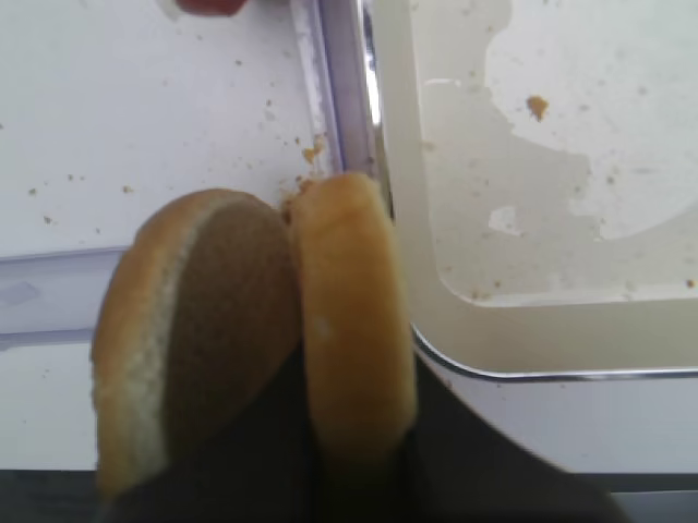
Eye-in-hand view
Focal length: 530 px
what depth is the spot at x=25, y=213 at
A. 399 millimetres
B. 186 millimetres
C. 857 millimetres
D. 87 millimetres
B
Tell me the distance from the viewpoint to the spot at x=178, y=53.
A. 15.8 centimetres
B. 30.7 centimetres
A
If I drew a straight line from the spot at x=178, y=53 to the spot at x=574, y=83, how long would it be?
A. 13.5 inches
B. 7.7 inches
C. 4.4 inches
C
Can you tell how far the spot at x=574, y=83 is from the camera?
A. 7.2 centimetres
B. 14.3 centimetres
B
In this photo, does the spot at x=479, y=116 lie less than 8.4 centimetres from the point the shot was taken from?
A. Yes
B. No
B
